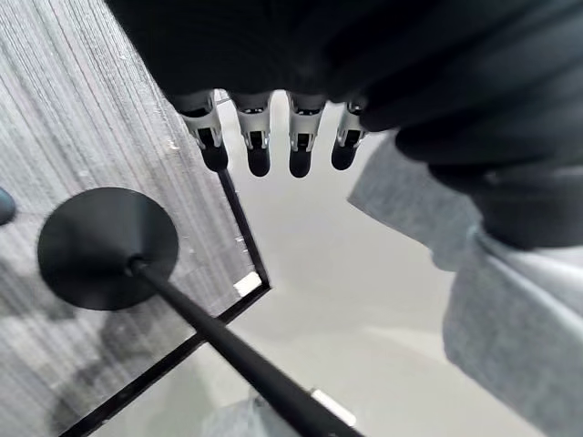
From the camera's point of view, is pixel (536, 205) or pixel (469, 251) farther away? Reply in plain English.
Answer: The farther one is pixel (469, 251).
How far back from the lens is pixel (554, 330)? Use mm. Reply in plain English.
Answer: Around 97 millimeters.
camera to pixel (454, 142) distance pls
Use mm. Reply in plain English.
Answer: It's 76 millimeters away.
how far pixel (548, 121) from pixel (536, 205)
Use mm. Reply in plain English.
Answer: About 29 millimeters apart.
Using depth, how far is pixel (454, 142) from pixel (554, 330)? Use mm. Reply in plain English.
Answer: It comes to 76 millimeters.
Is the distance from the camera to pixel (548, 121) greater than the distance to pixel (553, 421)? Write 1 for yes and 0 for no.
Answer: 0
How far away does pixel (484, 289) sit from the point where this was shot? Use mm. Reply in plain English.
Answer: The camera is 118 millimeters from pixel (484, 289).
